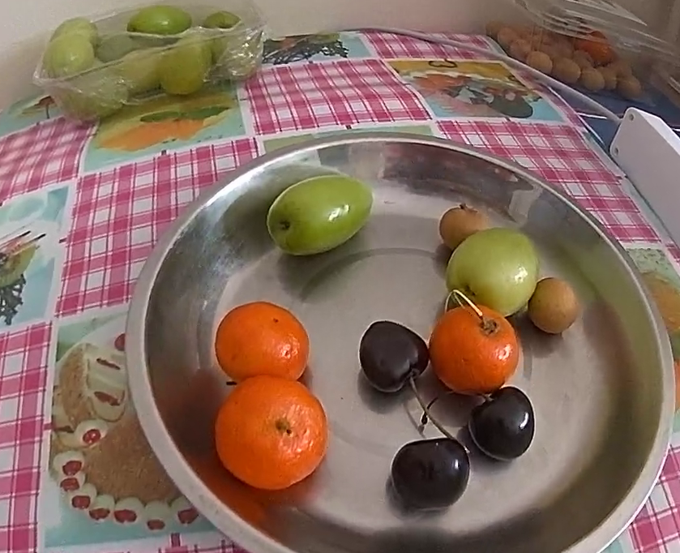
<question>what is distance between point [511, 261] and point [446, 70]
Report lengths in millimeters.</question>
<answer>That's roughly 273 mm.</answer>
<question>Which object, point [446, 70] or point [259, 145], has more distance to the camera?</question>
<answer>Point [446, 70] is further.</answer>
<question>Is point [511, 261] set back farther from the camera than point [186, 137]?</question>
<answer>No.</answer>
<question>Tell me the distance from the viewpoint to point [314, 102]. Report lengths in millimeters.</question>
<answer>Looks like 356 mm.</answer>
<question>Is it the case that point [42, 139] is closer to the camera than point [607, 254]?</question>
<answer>No.</answer>
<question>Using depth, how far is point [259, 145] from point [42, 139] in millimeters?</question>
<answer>I get 201 mm.</answer>
